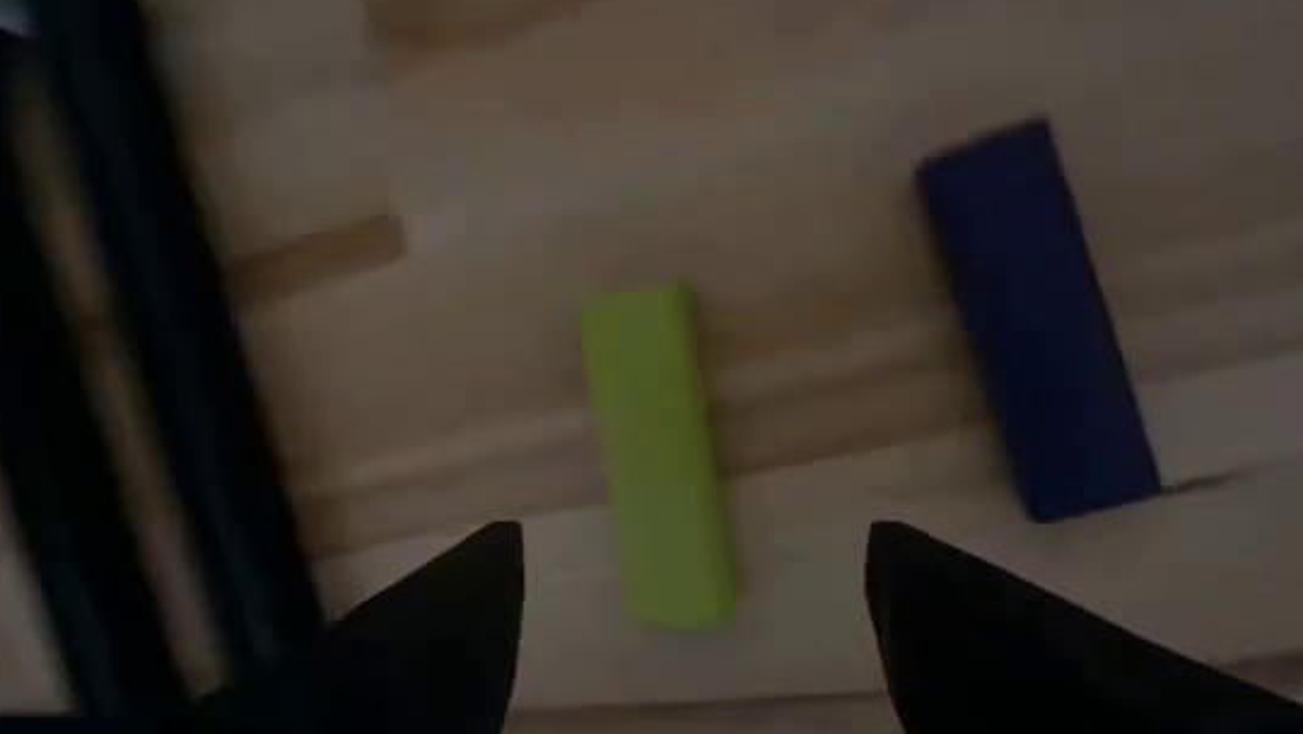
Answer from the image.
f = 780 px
Input: How much is the width of the yellow-green block at (662, 486)? Tell me briefly.
Output: It measures about 1.0 inches.
Input: How much is the width of the purple block at (1038, 317)? Tell me briefly.
Output: It measures about 1.0 inches.
Input: Find the depth of the purple block at (1038, 317). Tell me briefly.
Output: I'd estimate 5.8 inches.
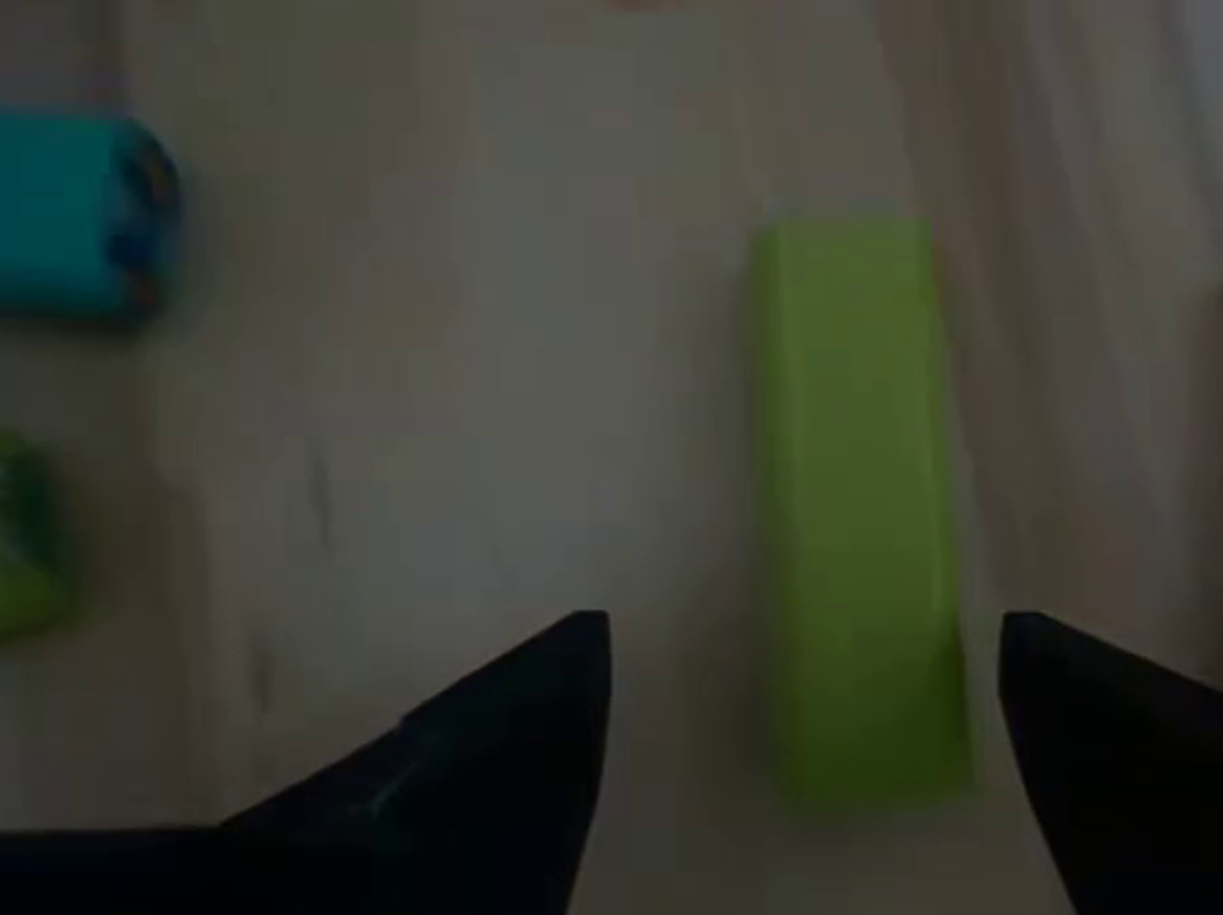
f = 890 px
Input: Find the depth of the yellow-green block. Tell me briefly.
Output: I'd estimate 4.3 inches.
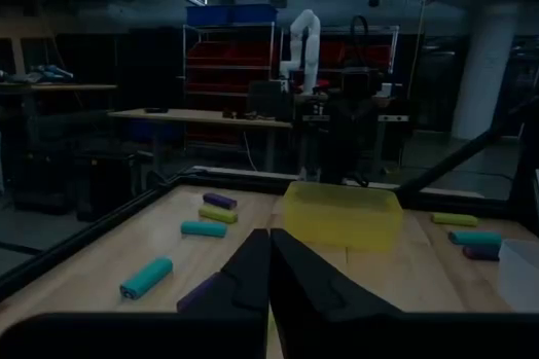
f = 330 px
Input: Find the depth of the yellow bin. Tell me briefly.
Output: I'd estimate 20.6 inches.
